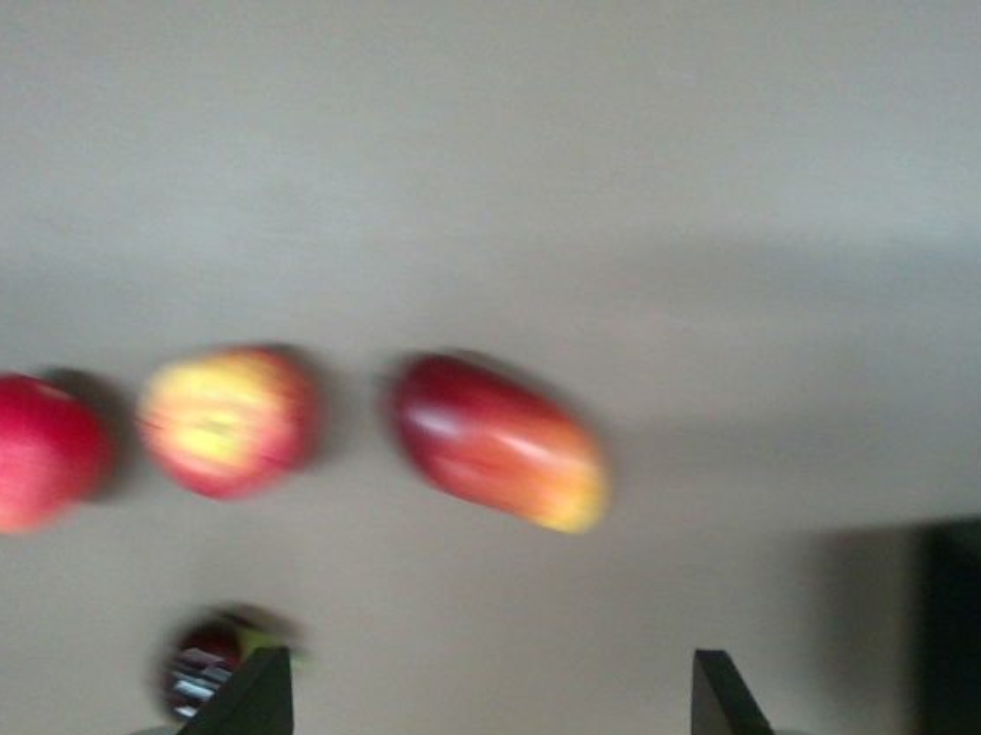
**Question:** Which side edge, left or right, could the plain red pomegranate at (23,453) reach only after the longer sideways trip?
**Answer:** right

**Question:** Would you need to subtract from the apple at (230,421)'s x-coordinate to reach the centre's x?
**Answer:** no

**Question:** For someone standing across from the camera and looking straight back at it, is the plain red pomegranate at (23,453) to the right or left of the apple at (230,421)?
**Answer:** right

